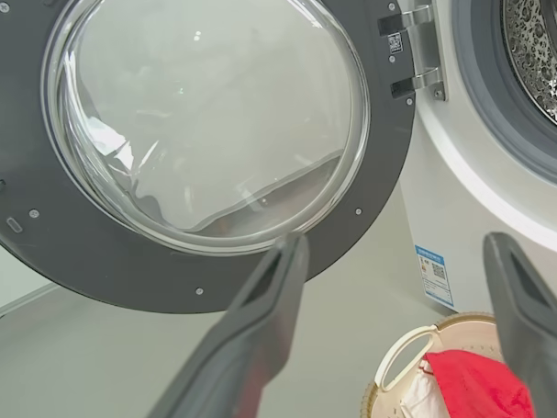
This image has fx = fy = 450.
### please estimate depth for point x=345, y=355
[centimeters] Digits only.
77.9

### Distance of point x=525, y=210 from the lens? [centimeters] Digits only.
51.4

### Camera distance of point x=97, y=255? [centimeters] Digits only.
48.1

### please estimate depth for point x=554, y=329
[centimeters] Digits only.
7.4

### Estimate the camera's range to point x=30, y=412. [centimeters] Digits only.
90.5

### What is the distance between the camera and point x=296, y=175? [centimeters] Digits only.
46.8

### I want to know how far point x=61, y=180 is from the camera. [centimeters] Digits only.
45.0

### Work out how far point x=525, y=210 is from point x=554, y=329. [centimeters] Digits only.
50.8

